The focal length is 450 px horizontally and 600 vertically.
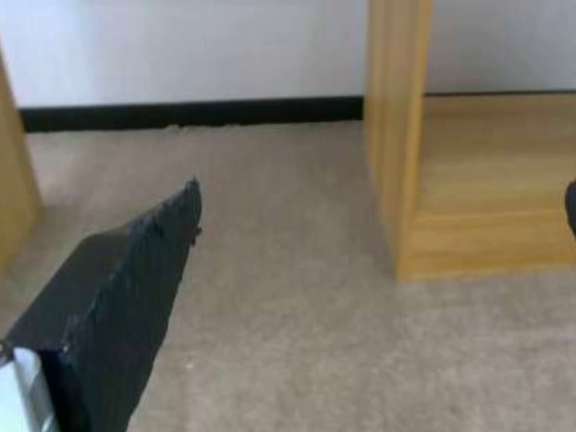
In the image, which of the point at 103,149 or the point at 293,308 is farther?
the point at 103,149

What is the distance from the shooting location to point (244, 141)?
106.9cm

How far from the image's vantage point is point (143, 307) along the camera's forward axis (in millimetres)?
98

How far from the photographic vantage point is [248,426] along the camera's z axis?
553mm

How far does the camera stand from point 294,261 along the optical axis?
759mm

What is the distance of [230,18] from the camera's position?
1036 millimetres

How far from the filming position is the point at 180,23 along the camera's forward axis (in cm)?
104.5

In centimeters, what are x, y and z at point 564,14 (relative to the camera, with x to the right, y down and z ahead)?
(66.1, -36.4, 99.4)

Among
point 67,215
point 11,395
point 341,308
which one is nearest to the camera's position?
point 11,395

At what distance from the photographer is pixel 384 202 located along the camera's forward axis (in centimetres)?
79.2

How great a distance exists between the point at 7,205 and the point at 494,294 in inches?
31.12

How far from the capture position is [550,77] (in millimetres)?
1056

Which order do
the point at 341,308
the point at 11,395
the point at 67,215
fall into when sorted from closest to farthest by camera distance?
the point at 11,395, the point at 341,308, the point at 67,215

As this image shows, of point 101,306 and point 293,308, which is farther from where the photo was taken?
point 293,308

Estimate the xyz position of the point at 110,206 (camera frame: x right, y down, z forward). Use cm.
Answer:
(-33.0, -1.6, 90.6)

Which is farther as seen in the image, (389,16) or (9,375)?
(389,16)

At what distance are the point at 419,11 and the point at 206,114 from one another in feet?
2.254

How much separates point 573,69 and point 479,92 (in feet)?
0.809

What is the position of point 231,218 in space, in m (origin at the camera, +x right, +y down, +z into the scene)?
(-0.101, 0.001, 0.858)

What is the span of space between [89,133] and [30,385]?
1.151 meters

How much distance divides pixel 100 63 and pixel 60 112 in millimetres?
138

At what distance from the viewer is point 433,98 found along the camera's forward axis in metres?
0.968

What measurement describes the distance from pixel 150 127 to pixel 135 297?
1095 mm
